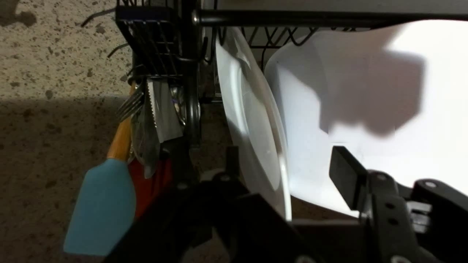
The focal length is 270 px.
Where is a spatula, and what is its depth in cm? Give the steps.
Location: (103, 216)
Edges: (83, 180), (135, 196)
Apparent size = √((135 - 83)² + (196 - 180)²) = 54 px
Physical size ≈ 5.5 cm
Depth = focal length · physical size / apparent size = 270 · 5.5 / 54 = 27.5 cm
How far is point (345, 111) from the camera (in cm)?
19.6
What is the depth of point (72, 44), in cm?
40.8
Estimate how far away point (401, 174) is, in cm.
18.2
